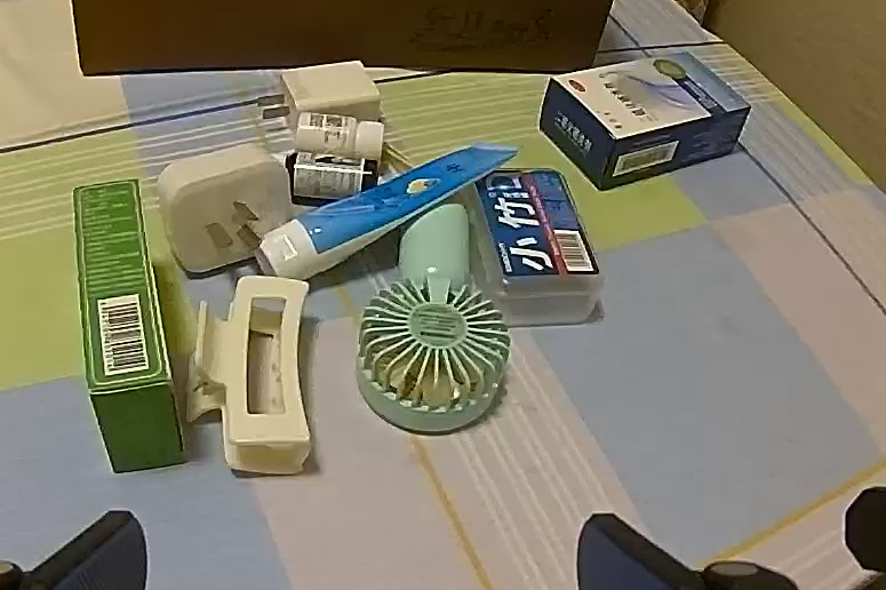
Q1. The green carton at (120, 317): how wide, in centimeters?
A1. 3.1 centimeters.

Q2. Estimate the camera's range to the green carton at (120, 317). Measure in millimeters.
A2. 313 millimeters.

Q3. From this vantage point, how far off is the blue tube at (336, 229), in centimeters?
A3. 39.2 centimeters.

